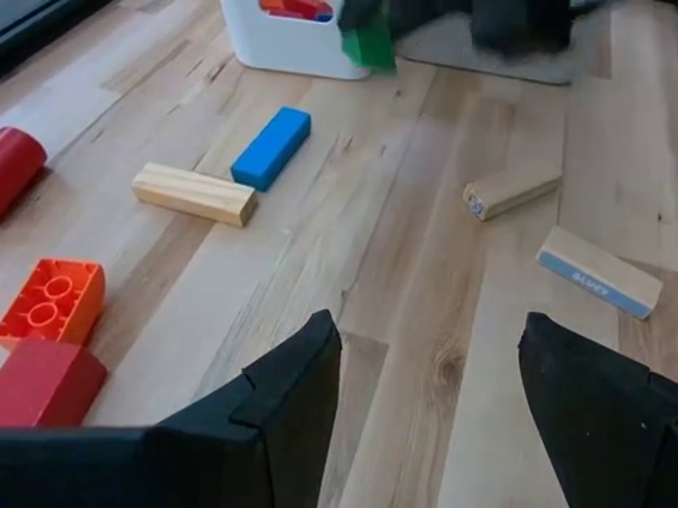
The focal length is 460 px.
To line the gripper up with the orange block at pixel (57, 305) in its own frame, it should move 18.0cm left and 4.7cm down.
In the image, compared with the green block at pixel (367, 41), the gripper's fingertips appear lower.
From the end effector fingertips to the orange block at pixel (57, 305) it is 21.9cm.
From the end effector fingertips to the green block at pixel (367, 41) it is 25.4cm.
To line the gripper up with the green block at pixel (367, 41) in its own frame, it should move 2.3cm left and 8.8cm up.
